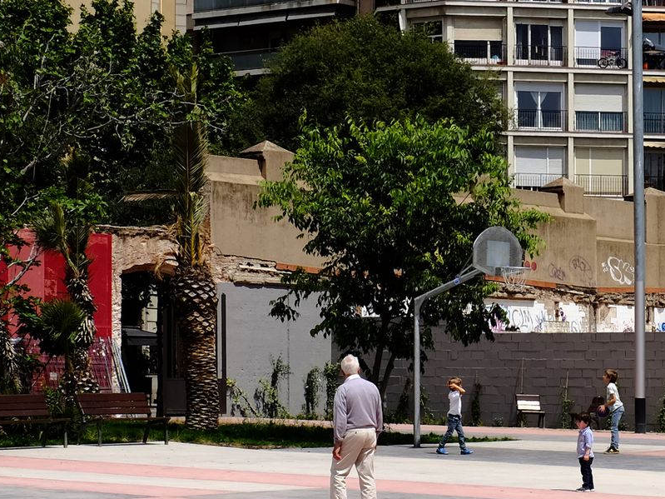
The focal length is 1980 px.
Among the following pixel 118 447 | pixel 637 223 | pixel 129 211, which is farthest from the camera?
pixel 129 211

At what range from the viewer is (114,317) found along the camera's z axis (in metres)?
44.3

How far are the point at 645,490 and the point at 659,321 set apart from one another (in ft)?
113

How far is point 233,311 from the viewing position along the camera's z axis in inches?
1756

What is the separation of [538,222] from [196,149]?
253 inches

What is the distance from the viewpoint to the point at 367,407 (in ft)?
61.3

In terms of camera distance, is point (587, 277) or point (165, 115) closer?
point (165, 115)

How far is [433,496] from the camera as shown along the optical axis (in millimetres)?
22225

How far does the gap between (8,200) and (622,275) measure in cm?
2897

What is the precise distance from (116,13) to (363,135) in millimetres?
26858

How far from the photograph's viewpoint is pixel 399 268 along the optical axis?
33.8m

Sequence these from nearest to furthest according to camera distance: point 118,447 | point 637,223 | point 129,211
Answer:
1. point 118,447
2. point 637,223
3. point 129,211

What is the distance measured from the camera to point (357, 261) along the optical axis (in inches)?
1348

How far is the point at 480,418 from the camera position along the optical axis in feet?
139

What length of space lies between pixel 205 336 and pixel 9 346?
3458 millimetres

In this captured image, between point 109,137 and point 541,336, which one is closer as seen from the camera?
point 541,336

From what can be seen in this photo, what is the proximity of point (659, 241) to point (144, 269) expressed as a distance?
66.4 feet

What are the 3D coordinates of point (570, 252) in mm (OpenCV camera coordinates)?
(6581, 99, 54440)

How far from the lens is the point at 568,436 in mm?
37675

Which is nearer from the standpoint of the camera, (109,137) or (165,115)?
(165,115)

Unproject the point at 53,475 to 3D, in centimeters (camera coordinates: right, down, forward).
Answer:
(-349, 283, 2534)

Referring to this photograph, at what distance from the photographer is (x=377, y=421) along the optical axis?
18.8 meters

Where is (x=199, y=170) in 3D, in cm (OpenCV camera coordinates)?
(-239, -143, 3597)
